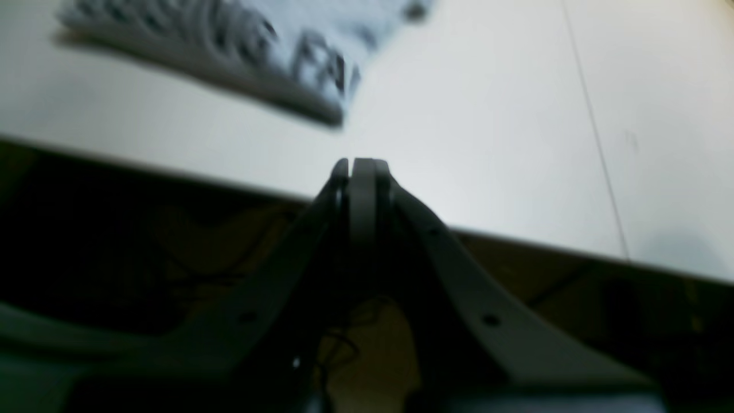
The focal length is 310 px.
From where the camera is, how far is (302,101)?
235 millimetres

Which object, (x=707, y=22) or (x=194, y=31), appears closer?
(x=194, y=31)

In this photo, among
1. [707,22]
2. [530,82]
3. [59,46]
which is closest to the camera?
[59,46]

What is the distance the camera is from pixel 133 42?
8.91 inches

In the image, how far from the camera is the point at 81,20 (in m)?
0.219

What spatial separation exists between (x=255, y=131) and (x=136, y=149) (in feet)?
0.237

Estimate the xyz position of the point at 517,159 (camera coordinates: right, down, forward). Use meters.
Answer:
(0.120, -0.038, 0.251)

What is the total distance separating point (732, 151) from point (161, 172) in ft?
1.693

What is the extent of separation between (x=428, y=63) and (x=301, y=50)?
111mm

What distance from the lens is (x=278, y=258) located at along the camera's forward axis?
2.88 inches

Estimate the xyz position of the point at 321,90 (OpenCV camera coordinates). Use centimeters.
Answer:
(-3.4, -8.5, 23.2)

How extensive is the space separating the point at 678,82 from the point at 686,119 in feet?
0.197

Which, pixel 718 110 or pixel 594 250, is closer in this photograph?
pixel 594 250

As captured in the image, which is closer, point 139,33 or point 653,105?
point 139,33

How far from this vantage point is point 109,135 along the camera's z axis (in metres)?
0.195

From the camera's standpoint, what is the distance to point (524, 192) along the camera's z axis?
0.238 meters

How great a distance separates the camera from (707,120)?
12.91 inches

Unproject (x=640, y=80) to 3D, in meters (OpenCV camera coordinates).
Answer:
(0.296, -0.137, 0.336)

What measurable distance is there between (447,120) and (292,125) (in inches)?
4.83

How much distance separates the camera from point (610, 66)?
337mm

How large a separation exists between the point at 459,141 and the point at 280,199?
144 millimetres

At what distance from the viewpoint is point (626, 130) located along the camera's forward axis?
29.4cm

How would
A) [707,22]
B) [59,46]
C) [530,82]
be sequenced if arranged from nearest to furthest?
[59,46] < [530,82] < [707,22]
